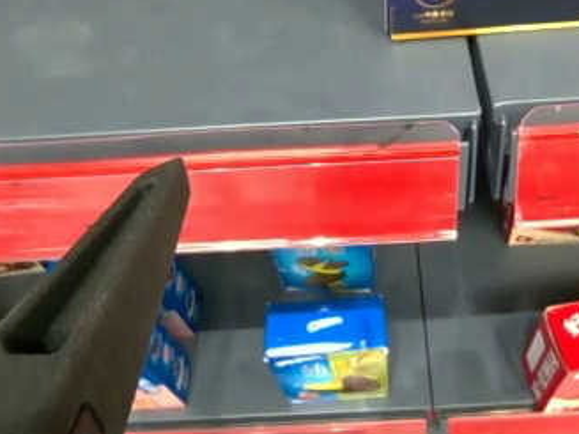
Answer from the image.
Is the width of the dark blue cracker box seen at (x=324, y=333) above 20 centimeters? Nope
Need depth of the dark blue cracker box seen at (x=324, y=333) from the camera. 45.3 centimeters
